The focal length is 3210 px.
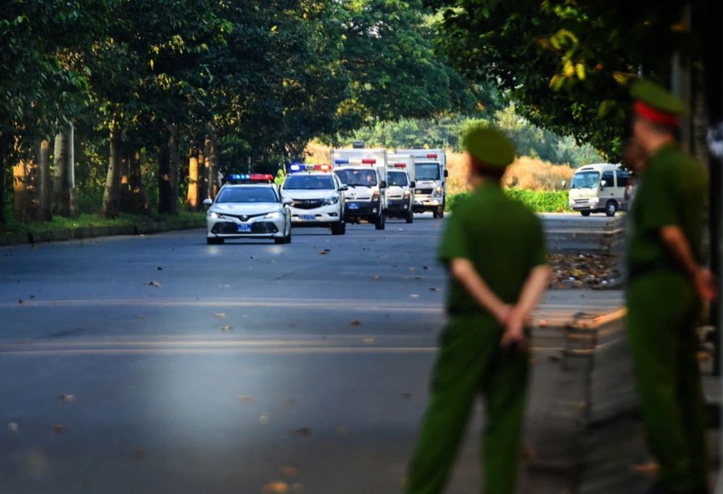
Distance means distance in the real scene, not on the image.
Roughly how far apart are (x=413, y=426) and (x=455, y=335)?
23.5 ft

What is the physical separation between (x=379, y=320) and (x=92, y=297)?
670 cm

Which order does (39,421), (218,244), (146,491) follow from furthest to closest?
(218,244) → (39,421) → (146,491)

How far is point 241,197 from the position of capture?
74.6 meters

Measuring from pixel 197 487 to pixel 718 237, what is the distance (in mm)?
7576

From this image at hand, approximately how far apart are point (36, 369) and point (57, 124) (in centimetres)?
5461

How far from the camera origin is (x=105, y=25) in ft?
246

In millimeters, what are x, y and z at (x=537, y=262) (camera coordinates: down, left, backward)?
(58, -667, -12142)

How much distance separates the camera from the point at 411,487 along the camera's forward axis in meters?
12.0

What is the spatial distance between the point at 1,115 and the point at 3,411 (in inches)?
2058

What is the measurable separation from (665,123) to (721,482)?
4.94ft

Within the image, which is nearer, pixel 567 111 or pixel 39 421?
pixel 39 421

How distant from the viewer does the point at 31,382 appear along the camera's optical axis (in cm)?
2288

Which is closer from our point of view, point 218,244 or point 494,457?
point 494,457

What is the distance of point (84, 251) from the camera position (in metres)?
64.9

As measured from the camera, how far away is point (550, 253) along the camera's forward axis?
6409 centimetres

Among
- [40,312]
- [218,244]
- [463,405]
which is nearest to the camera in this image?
[463,405]

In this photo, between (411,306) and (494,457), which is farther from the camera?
(411,306)

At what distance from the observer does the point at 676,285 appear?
12714 millimetres

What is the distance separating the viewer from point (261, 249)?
6653 cm

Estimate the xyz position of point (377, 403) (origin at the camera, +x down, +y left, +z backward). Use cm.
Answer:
(103, -10, -2095)

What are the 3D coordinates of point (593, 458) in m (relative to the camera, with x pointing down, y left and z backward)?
(1.09, -1.20, -16.54)

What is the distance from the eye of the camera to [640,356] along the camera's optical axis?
41.8ft
